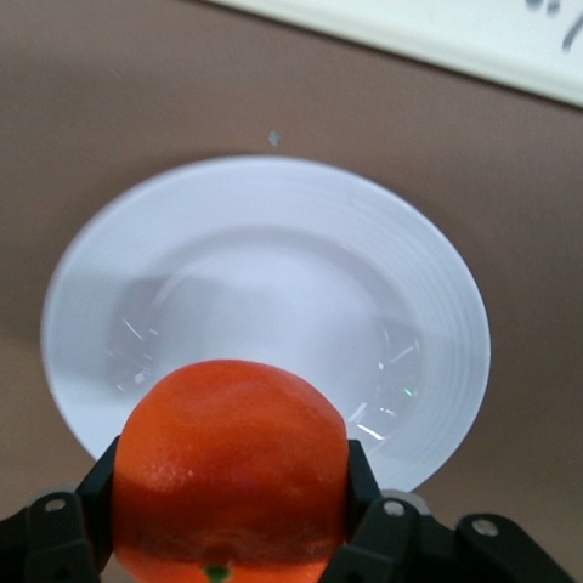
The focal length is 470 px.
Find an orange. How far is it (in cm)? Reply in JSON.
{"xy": [230, 476], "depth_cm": 12.4}
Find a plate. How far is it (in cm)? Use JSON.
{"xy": [289, 264], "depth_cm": 23.0}
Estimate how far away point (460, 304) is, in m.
0.216
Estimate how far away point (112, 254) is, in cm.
21.4
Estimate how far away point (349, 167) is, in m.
0.219
